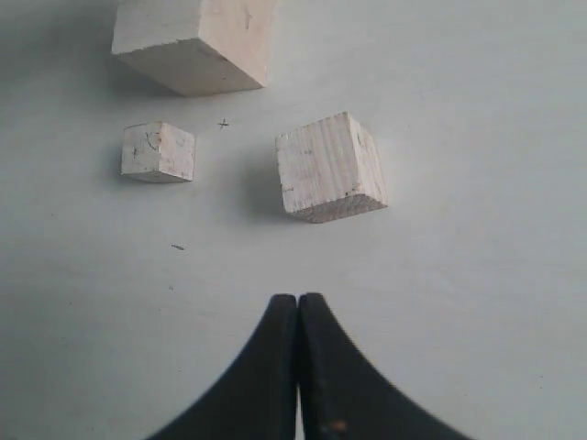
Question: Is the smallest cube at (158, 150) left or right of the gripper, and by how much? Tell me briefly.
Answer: Best guess: 100 millimetres left.

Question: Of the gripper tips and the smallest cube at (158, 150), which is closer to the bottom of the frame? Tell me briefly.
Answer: The gripper tips are nearer the bottom of the frame than the smallest cube at (158, 150).

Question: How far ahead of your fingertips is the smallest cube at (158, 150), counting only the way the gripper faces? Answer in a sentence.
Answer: That'd be 236 millimetres.

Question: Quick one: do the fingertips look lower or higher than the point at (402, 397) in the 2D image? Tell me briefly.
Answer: The fingertips are higher in the 2D image.

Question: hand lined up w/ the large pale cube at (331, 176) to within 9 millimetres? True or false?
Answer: false

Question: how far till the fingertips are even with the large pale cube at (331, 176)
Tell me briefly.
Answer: Estimated 147 millimetres.

